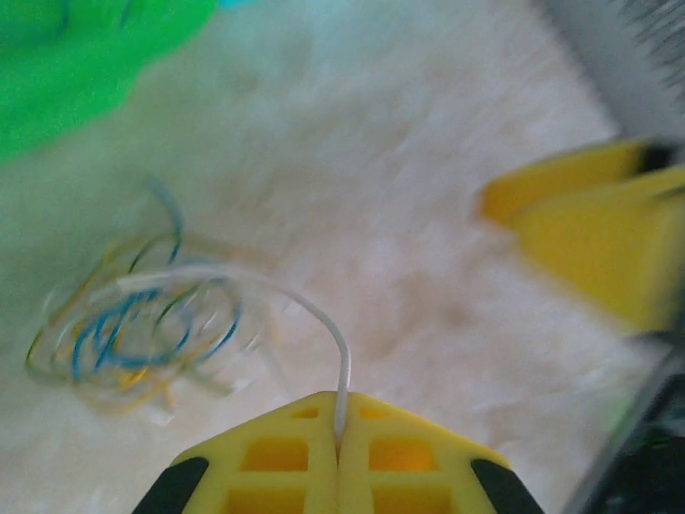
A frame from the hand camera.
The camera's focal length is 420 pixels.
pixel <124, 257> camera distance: 21 cm.
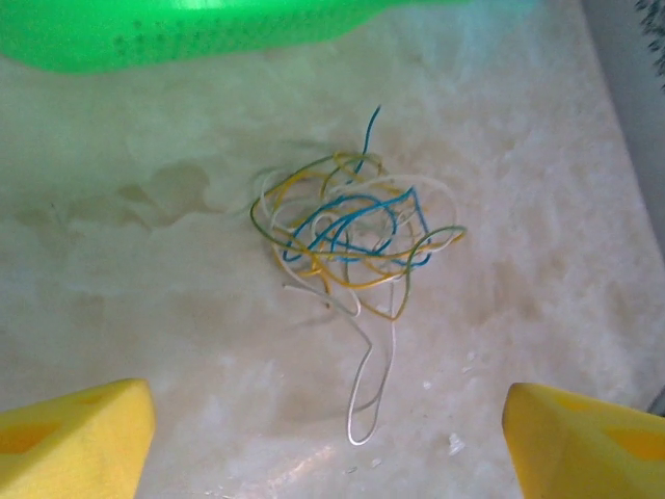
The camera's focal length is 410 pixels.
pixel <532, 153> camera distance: 38 cm.
